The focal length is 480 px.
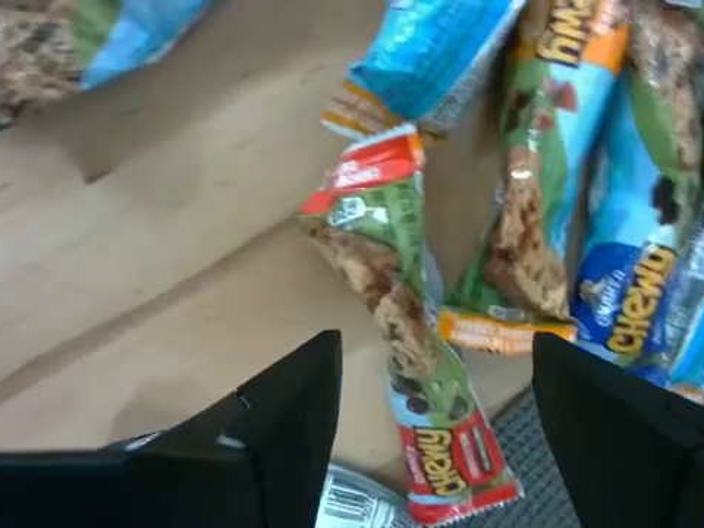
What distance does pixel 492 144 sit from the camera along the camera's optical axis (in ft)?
0.477

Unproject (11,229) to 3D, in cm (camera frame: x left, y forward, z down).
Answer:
(10.2, 15.1, -1.0)

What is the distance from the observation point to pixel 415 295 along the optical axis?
133 mm

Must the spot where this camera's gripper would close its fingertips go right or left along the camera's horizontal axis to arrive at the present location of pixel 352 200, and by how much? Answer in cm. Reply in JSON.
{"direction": "left", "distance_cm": 1.9}

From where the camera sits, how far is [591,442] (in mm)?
76

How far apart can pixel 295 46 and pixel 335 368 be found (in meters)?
0.095

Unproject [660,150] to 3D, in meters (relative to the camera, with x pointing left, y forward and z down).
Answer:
(-0.086, 0.124, -0.032)

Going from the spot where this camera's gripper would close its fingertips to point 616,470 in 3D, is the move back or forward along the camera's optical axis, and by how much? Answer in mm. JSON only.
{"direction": "back", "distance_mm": 39}

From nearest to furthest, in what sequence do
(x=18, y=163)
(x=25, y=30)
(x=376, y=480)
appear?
(x=25, y=30) → (x=18, y=163) → (x=376, y=480)

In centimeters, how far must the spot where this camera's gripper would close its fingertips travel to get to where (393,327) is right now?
2.1

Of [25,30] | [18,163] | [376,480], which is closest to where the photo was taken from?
[25,30]

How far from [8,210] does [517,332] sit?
0.157 m

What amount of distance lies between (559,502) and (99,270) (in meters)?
0.184

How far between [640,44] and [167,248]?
150 mm

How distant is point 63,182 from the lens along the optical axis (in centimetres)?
14.8

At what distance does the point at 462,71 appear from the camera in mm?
121

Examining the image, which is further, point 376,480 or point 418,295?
point 376,480

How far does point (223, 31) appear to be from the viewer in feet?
0.453

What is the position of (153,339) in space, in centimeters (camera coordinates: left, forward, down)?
(6.4, 16.0, 2.5)

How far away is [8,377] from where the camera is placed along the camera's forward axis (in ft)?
0.533

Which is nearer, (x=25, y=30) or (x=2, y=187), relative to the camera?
(x=25, y=30)

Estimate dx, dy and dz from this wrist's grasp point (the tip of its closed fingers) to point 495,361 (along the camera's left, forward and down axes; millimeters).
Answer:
(-31, 56, 14)

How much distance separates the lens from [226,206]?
150 millimetres

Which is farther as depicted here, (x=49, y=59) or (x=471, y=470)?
(x=471, y=470)

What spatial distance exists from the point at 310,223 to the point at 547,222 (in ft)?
0.217

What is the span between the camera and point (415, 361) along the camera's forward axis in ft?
0.428

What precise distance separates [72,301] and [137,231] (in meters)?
0.031
